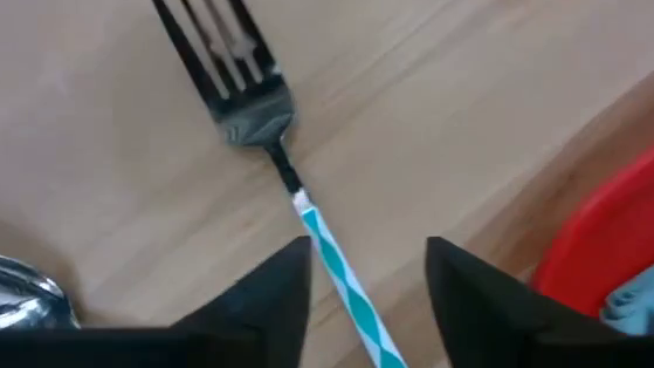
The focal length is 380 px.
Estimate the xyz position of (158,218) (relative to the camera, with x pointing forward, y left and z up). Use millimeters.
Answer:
(163, 72, -15)

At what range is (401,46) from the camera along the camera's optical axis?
0.534 ft

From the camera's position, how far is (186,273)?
0.563 ft

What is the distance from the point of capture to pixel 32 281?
158 millimetres

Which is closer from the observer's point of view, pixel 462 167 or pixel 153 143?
pixel 153 143

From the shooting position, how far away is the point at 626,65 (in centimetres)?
18.4

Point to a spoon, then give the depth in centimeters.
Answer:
(5, 299), 16.0 centimeters

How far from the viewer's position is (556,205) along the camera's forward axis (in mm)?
199

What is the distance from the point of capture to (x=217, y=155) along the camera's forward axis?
161 mm

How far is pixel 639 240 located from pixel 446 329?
18.5cm

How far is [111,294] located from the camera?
6.60 inches

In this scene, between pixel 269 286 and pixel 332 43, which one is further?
pixel 332 43

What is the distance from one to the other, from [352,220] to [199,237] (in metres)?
0.07

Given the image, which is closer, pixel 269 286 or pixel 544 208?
pixel 269 286

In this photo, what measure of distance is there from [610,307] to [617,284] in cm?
1.4

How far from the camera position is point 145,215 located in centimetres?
16.2

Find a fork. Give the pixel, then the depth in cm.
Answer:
(243, 88), 15.4 cm

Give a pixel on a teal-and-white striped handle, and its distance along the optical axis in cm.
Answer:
[343, 268], 18.1 cm

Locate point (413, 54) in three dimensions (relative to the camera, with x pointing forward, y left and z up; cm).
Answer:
(16.5, -3.8, 5.6)

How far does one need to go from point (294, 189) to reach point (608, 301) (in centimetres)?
18.9
